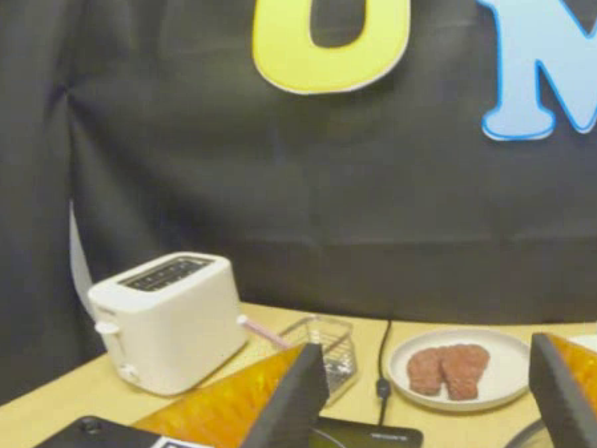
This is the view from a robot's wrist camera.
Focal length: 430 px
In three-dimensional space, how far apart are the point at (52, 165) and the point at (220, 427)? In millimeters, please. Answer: Straight line: 991mm.
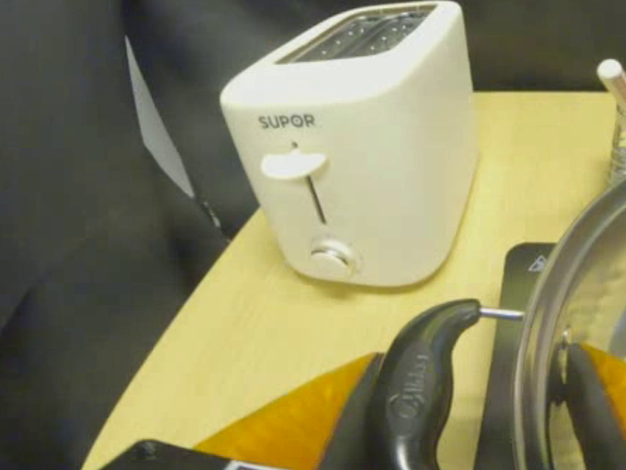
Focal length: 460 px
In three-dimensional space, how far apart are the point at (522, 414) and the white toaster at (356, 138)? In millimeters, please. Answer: Straight line: 87mm.
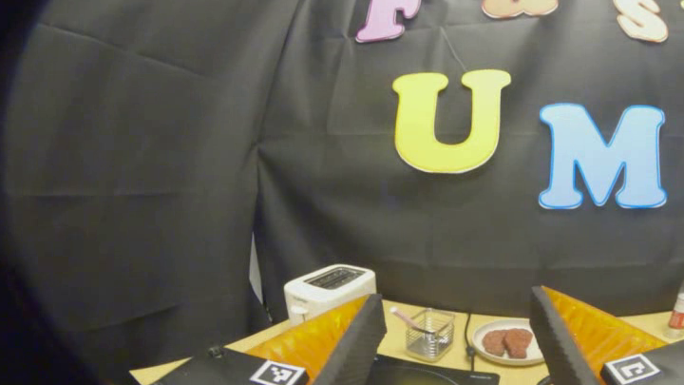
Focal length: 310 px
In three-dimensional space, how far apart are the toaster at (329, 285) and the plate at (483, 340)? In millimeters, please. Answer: Straight line: 383mm.
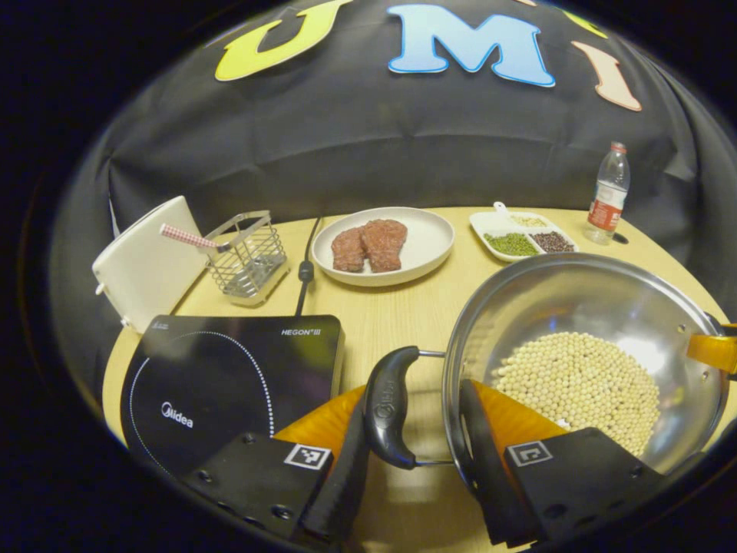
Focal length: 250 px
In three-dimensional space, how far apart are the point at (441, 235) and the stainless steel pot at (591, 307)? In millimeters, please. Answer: Straight line: 130mm.
